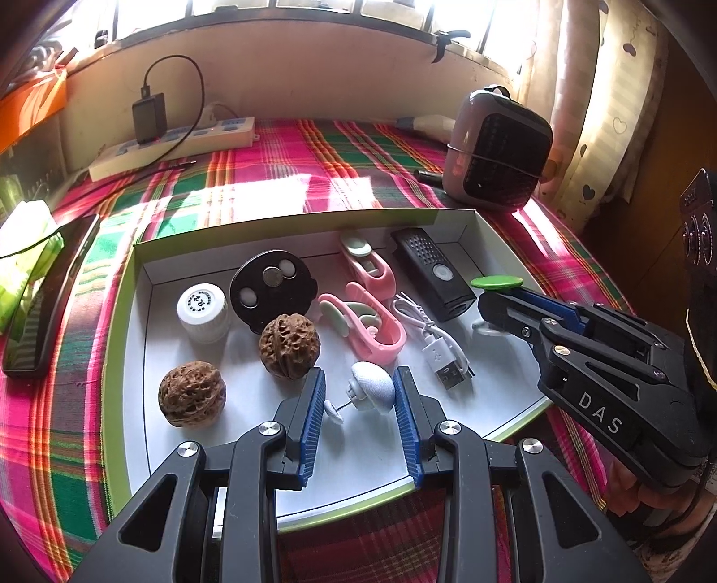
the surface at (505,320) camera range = 5.1 in
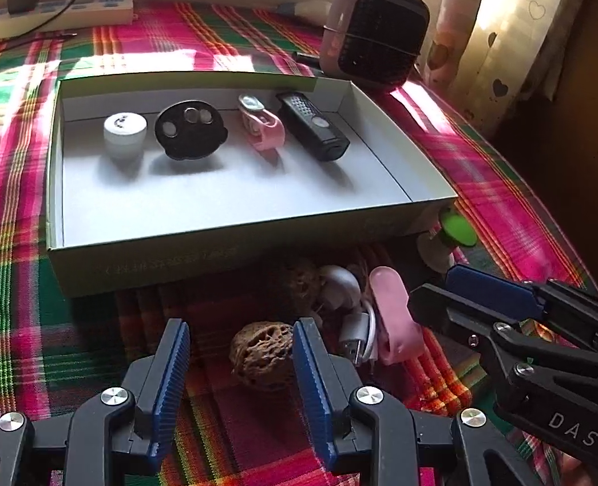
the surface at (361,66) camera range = 14.2 in
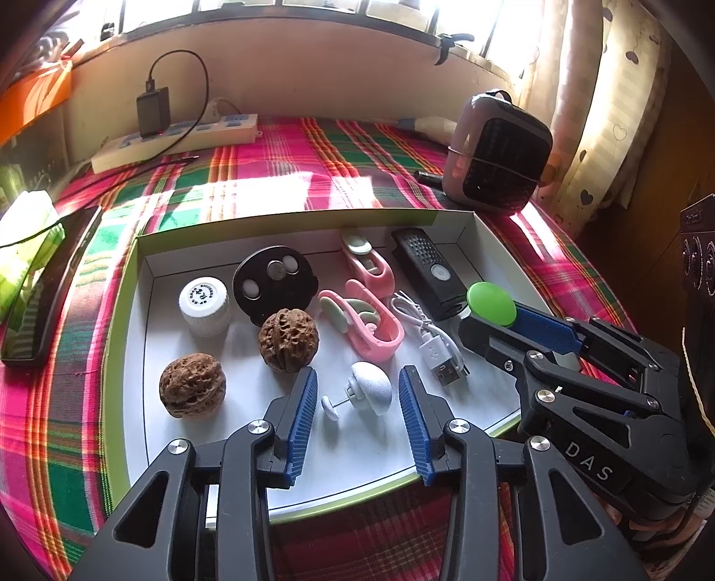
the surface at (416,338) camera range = 6.3 in
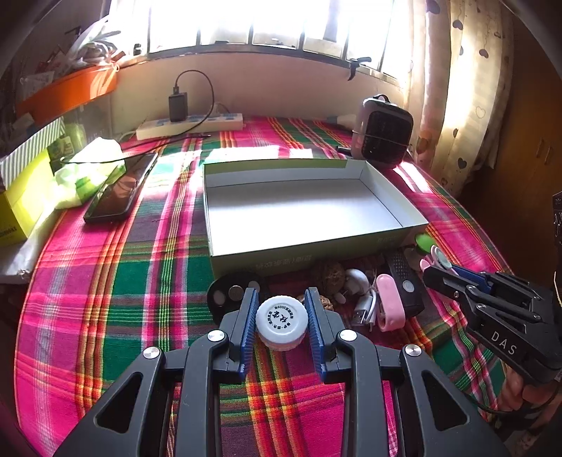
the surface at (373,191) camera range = 11.8 in
